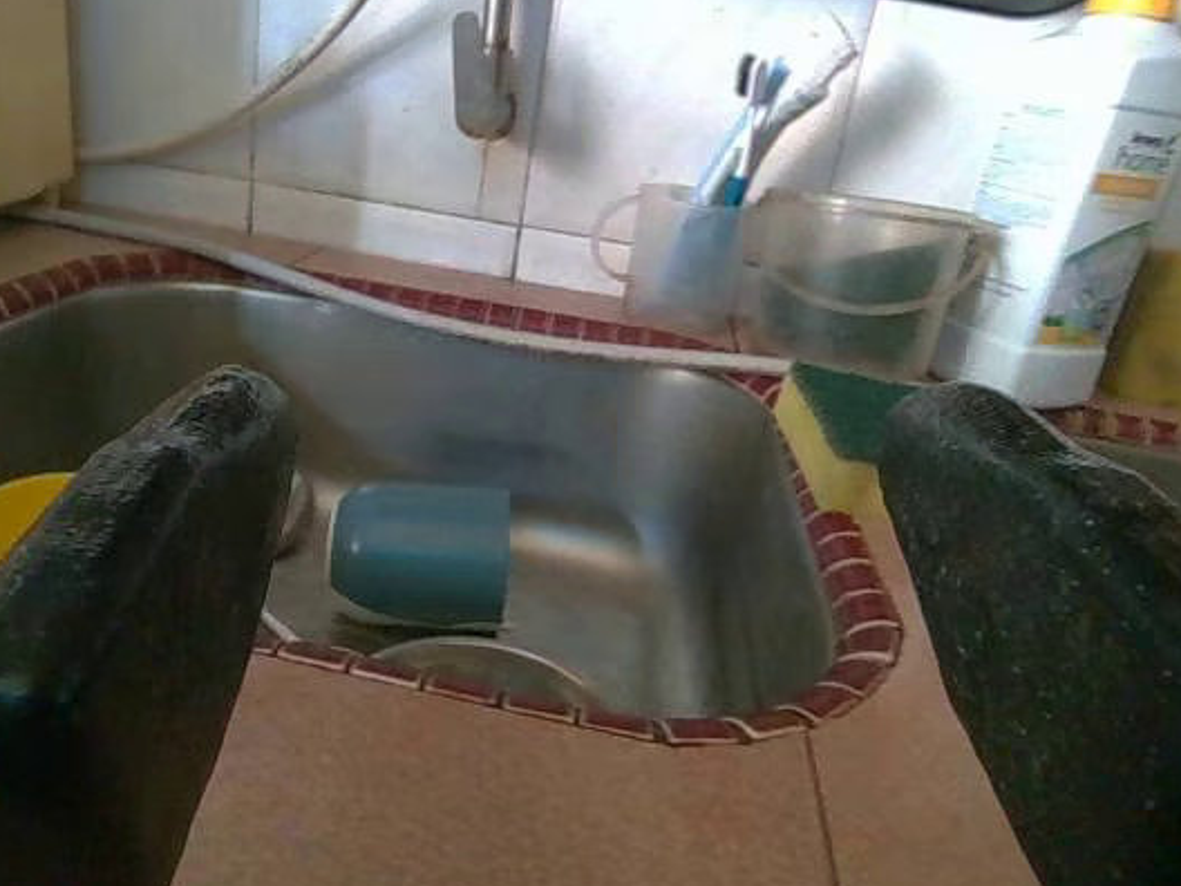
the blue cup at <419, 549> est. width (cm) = 9.2
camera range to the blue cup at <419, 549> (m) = 0.463
